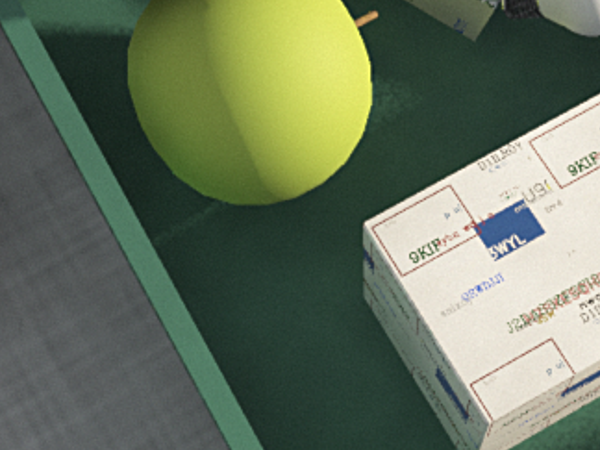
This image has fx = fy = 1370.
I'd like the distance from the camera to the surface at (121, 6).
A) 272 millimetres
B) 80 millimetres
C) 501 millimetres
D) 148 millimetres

C

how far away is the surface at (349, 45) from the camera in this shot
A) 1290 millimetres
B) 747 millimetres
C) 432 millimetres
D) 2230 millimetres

C

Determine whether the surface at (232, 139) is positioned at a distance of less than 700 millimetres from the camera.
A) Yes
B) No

A

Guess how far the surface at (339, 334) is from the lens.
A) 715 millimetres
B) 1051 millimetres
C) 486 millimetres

C

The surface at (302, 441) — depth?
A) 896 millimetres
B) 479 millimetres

B

